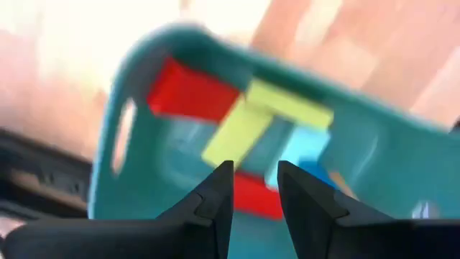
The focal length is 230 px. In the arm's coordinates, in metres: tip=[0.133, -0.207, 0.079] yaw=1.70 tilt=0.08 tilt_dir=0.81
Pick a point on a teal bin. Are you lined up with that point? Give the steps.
Teal bin: pixel (136, 79)
Where the gripper would land: (240, 119)
Gap right in the picture ≈ -0.055 m
Gap up in the picture ≈ 0.039 m
Picture right, in the arm's axes = (cos(yaw), sin(yaw)) = (cos(1.70), sin(1.70)) = (-0.129, 0.992)
Picture up, in the arm's axes = (-sin(yaw), cos(yaw)) = (-0.992, -0.129)
Move = gap right × picture right + gap up × picture up = -0.055 × (-0.129, 0.992) + 0.039 × (-0.992, -0.129) = (-0.032, -0.060) m
Target = tip + move = (0.133, -0.207) + (-0.032, -0.060) = (0.101, -0.267) m
Length of the move = √((-0.032)² + (-0.060)²) = 0.068 m
Lined up (within 0.02 m)? 0.068 ≥ 0.02, so no
